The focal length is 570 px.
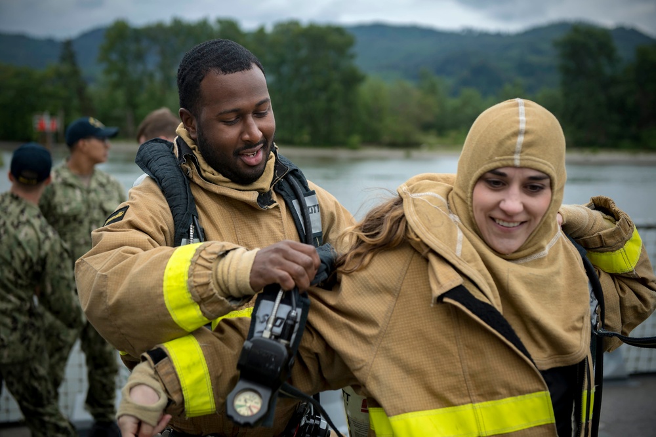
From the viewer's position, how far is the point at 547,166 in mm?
1771

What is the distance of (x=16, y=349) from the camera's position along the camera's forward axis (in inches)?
153

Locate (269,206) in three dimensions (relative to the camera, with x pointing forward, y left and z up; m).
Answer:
(2.23, 0.23, 0.05)

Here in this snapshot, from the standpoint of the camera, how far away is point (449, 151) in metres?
22.7

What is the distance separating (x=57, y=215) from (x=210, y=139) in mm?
3382

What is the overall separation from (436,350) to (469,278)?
0.25 metres

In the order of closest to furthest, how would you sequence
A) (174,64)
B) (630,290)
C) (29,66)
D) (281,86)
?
(630,290) < (281,86) < (174,64) < (29,66)

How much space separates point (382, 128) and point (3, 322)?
90.7 feet

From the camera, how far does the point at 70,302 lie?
4.32 m

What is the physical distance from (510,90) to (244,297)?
88.8 ft

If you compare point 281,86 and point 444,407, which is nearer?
point 444,407

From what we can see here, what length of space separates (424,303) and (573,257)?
0.62m

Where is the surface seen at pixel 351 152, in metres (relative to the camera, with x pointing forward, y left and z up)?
(24.05, -0.97, 2.77)

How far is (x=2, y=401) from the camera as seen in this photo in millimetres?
5414

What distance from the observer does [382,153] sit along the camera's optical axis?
25.6m

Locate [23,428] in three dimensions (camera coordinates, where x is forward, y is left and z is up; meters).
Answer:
(4.62, 2.45, -1.69)

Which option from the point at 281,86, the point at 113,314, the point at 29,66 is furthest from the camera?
the point at 29,66

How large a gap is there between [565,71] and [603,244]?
1885 centimetres

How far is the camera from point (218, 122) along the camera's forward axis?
6.96ft

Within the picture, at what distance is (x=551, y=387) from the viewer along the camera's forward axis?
1.82 meters

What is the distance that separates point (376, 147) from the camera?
2675 cm

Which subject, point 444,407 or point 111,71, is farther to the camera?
point 111,71

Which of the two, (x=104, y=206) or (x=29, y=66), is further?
(x=29, y=66)
